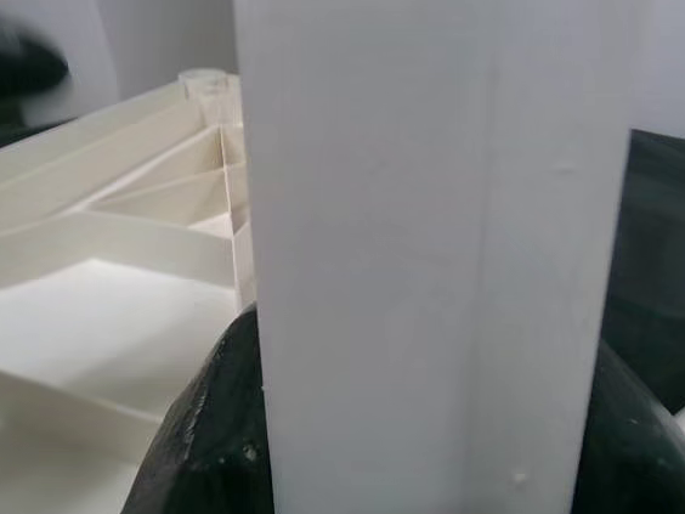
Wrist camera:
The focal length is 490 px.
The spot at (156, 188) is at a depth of 14.9in.
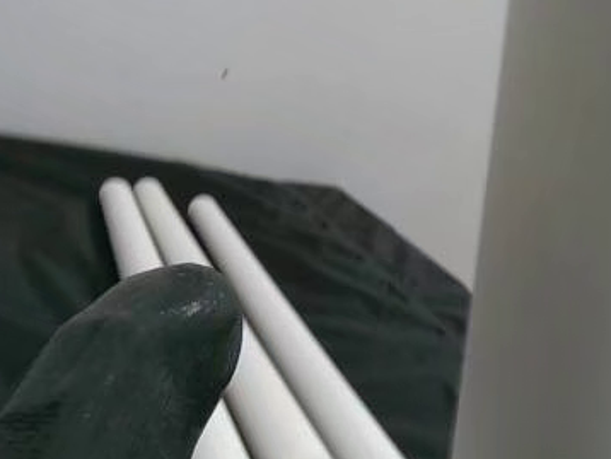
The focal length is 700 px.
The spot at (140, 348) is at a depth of 2.9in.
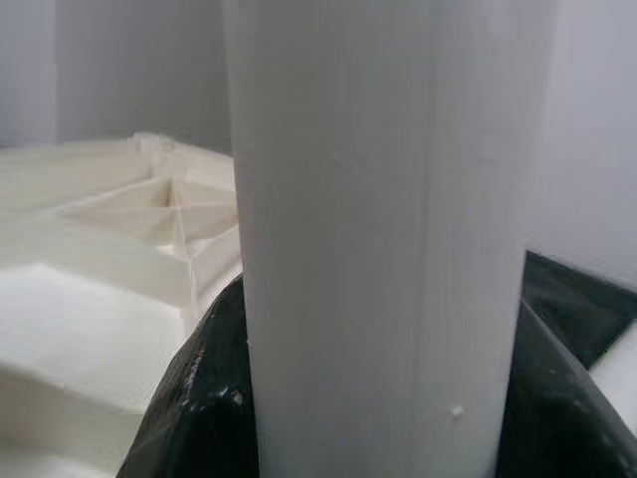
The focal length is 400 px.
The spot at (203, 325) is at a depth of 2.7in.
